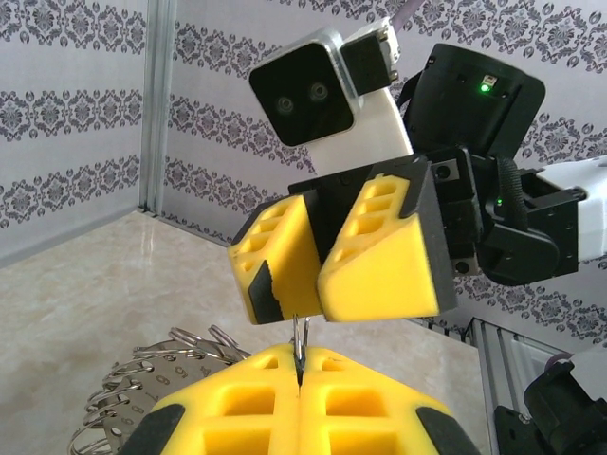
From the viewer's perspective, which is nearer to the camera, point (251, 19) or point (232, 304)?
point (232, 304)

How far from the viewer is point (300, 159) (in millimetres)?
714

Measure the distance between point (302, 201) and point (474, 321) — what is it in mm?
641

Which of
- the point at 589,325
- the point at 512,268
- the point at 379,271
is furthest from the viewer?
the point at 589,325

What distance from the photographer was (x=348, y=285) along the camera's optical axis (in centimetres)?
11.1

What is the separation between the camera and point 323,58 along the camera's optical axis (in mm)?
155

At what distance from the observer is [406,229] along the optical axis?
11.2 centimetres

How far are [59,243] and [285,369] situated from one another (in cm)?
71.3

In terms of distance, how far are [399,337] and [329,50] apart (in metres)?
0.533

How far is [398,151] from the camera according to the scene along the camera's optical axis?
184 millimetres

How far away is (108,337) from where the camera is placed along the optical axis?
47.2 centimetres

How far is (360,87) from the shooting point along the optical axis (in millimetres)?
167

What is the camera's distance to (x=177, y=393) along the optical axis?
0.068 metres

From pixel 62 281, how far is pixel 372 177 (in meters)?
0.550

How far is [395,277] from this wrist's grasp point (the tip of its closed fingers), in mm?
40

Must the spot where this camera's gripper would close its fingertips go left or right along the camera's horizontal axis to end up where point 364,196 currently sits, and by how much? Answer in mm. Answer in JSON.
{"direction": "right", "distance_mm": 25}

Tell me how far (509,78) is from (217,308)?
0.480 m

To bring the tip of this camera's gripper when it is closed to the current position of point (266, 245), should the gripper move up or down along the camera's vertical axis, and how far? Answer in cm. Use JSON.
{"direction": "up", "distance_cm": 2.8}

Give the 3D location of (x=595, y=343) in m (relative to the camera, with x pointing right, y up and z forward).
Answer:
(0.513, -0.195, 0.636)

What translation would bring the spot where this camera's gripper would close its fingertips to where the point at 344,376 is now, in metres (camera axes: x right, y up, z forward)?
(0.009, 0.005, -0.019)

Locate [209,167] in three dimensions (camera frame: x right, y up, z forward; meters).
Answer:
(-0.187, 0.134, 0.792)

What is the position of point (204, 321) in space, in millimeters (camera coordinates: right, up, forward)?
(-134, -131, 537)

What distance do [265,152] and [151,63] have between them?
28.3 centimetres

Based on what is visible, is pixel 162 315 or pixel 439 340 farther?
pixel 439 340

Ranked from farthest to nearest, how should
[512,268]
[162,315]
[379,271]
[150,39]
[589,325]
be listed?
1. [150,39]
2. [589,325]
3. [162,315]
4. [512,268]
5. [379,271]

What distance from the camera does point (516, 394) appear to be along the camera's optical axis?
53.8 centimetres

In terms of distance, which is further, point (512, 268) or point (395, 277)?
point (512, 268)
